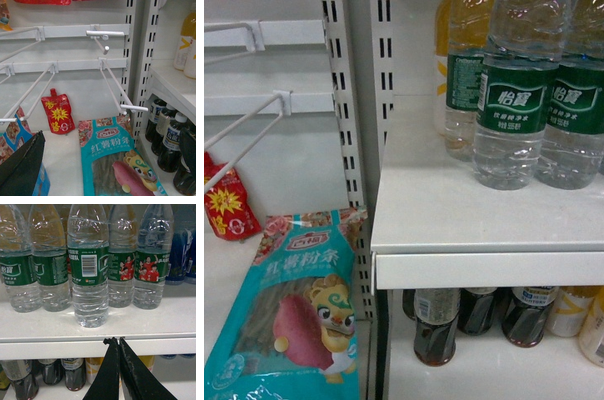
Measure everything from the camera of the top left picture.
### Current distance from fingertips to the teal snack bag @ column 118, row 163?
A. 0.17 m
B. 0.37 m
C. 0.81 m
B

